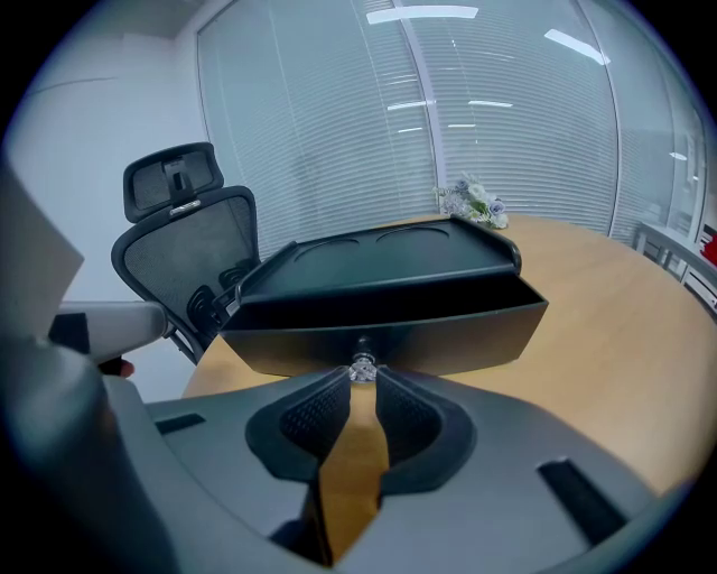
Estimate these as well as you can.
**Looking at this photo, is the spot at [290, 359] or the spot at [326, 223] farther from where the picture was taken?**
I think the spot at [326, 223].

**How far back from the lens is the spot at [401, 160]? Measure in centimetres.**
Around 54.7 cm.

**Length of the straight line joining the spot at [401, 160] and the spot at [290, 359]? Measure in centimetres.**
The distance is about 71.1 cm.

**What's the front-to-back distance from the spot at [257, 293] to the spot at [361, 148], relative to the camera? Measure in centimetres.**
The spot at [361, 148] is 41.0 cm farther back.

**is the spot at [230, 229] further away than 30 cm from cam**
Yep

